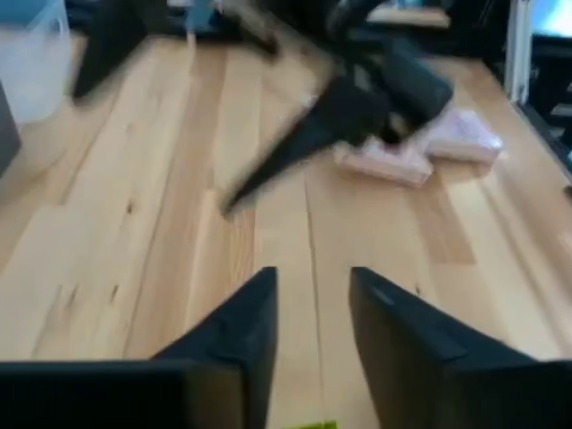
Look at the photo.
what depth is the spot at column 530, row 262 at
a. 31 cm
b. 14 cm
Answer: a
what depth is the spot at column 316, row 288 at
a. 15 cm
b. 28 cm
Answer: b
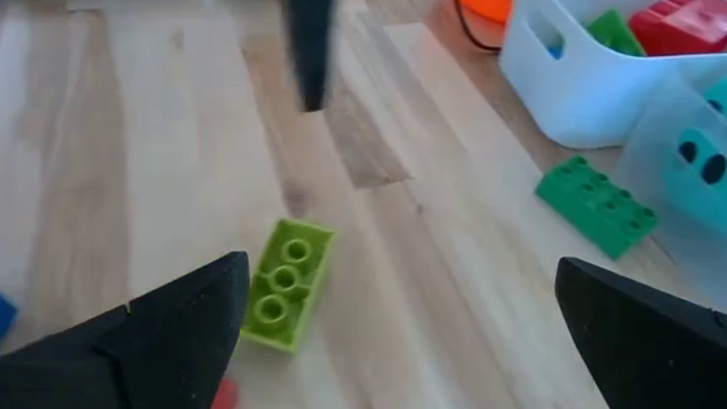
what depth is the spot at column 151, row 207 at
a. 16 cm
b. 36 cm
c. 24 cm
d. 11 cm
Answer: c
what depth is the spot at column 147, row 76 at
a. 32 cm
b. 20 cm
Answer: a
